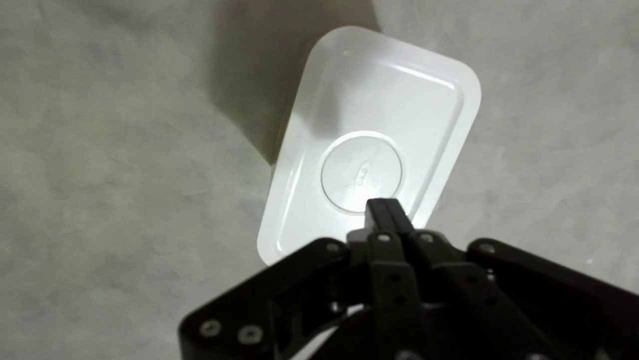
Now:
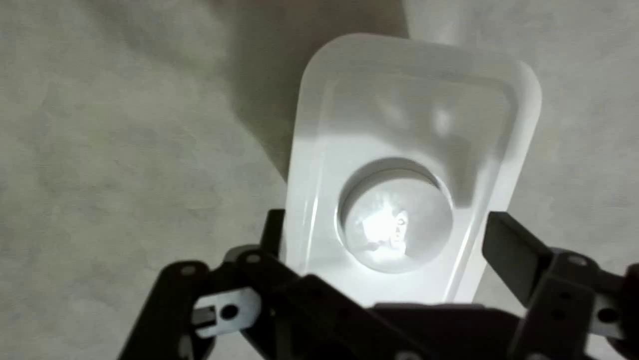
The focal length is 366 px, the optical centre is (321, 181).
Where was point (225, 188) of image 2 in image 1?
[215, 173]
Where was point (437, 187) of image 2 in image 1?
moved
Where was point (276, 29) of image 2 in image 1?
[241, 27]
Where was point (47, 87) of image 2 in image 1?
[47, 101]
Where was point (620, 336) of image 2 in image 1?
on the gripper
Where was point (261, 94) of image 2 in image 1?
[235, 86]
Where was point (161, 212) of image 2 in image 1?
[161, 201]
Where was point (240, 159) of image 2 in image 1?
[224, 145]
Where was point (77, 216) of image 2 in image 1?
[86, 213]
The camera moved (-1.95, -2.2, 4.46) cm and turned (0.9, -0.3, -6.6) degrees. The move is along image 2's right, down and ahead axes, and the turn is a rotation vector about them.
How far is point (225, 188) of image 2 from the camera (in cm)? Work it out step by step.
Same point in image 1: (215, 173)
Lens distortion: small
Without the rotation = (215, 173) rotated by (-0.9, 0.3, 6.6) degrees = (218, 167)
Shift in y = 167 - 188 = -21 px
Pixels from centre = 167 - 181 = -14 px
Depth = (focal length * move down - pixels from centre * move ahead) / shift = (366 * (-2.2) - (-14) * 4.46) / (-21) = (-805.2 - (-62.44)) / (-21) = -742.76 / (-21) = 35.4 cm
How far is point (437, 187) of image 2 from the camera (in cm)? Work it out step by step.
Same point in image 1: it moved, so can't triangulate
Depth by eye: about 16.6 cm
